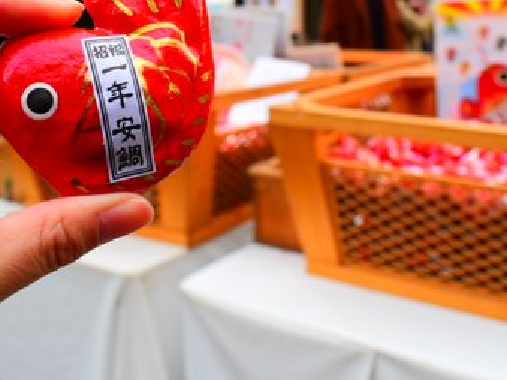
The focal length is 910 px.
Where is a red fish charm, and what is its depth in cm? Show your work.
Location: (111, 84)
Edge pixels: (27, 159), (204, 3)
Span in the image = √((204 - 27)² + (159 - 3)²) = 236 px
True span ≈ 7.2 cm
Distance = focal length × true span / span in the image = 910 × 7.2 / 236 = 27.8 cm
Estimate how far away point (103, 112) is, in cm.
27.3
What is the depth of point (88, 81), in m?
0.271
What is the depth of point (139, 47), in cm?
28.2
